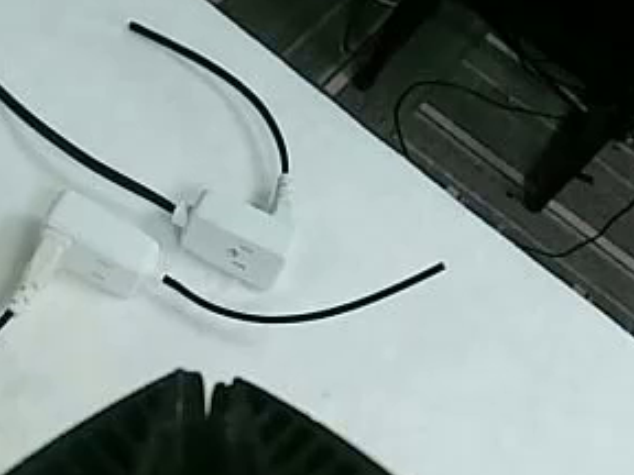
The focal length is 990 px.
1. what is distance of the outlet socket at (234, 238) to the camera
44.0 centimetres
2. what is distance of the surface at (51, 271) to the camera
40.7 centimetres
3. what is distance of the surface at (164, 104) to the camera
49.8 centimetres
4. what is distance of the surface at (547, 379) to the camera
49.1 centimetres
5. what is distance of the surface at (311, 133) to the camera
52.2 centimetres
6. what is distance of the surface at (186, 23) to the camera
53.4 centimetres
